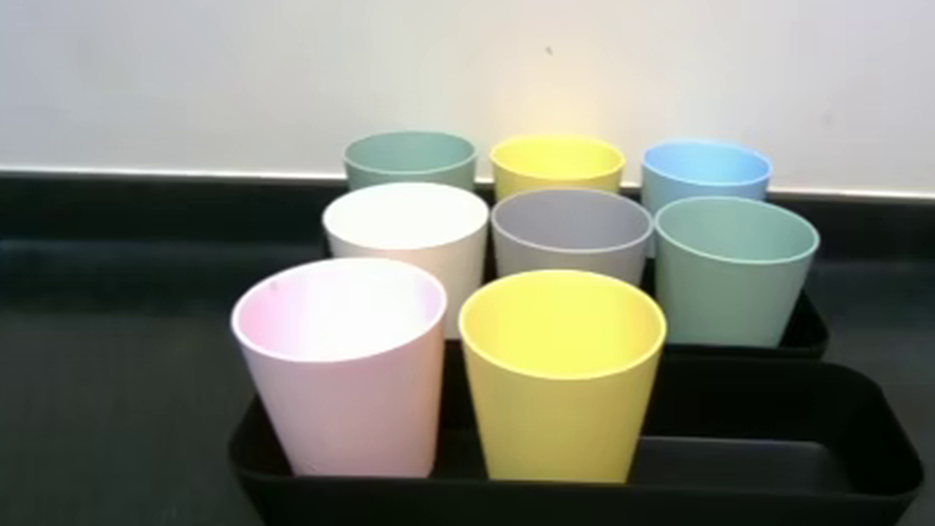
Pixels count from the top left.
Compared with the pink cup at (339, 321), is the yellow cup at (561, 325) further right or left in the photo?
right

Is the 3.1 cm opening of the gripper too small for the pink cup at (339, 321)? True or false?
True.

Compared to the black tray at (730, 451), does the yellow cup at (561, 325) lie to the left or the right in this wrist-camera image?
left

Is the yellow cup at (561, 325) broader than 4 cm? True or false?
True.

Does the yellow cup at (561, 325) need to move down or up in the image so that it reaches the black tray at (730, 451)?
down

